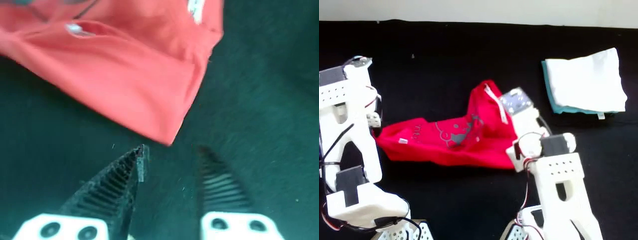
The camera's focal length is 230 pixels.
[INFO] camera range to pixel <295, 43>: 19.7 centimeters.
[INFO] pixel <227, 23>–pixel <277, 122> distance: 9.9 centimeters.
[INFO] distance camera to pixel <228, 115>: 20.5 centimeters.
